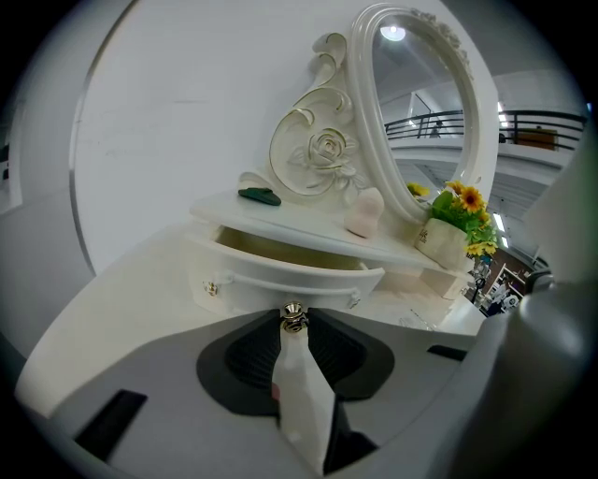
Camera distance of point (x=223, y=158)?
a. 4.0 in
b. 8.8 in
b. 8.8 in
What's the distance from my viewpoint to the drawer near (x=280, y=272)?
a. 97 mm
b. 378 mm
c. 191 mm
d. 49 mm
a. 97 mm
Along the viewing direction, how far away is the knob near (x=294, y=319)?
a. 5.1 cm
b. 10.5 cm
b. 10.5 cm
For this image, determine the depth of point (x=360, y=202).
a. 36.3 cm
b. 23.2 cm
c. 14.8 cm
c. 14.8 cm
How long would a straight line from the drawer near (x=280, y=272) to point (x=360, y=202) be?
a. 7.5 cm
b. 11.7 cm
b. 11.7 cm
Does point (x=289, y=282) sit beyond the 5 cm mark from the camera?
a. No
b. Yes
b. Yes
